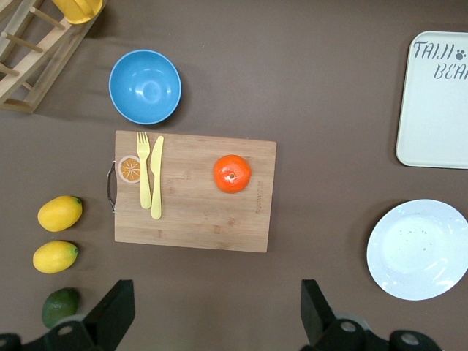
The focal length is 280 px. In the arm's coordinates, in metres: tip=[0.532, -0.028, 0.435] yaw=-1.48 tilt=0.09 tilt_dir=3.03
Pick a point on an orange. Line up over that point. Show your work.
Orange: pixel (231, 170)
Going straight down, the gripper lands at: (234, 176)
Offset right in the picture ≈ -0.006 m
Offset up in the picture ≈ 0.013 m
Picture right, in the arm's axes = (cos(yaw), sin(yaw)) = (cos(-1.48), sin(-1.48)) = (0.091, -0.996)
Picture up, in the arm's axes = (-sin(yaw), cos(yaw)) = (0.996, 0.091)
Move = offset right · picture right + offset up · picture up = -0.006 · (0.091, -0.996) + 0.013 · (0.996, 0.091) = (0.012, 0.007) m
Goal = tip + move = (0.532, -0.028) + (0.012, 0.007) = (0.544, -0.021) m
Length of the move = √(0.012² + 0.007²) = 0.014 m
Already lined up (within 0.02 m)? 0.014 < 0.02, so yes
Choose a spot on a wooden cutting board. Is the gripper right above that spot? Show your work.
Wooden cutting board: pixel (203, 217)
Going straight down, the gripper lands at: (234, 176)
Offset right in the picture ≈ -0.070 m
Offset up in the picture ≈ -0.095 m
Picture right, in the arm's axes = (cos(yaw), sin(yaw)) = (cos(-1.48), sin(-1.48)) = (0.091, -0.996)
Picture up, in the arm's axes = (-sin(yaw), cos(yaw)) = (0.996, 0.091)
Move = offset right · picture right + offset up · picture up = -0.070 · (0.091, -0.996) + (-0.095) · (0.996, 0.091) = (-0.101, 0.061) m
Goal = tip + move = (0.532, -0.028) + (-0.101, 0.061) = (0.431, 0.033) m
Length of the move = √((-0.101)² + 0.061²) = 0.118 m
Lined up (within 0.02 m)? 0.118 ≥ 0.02, so no
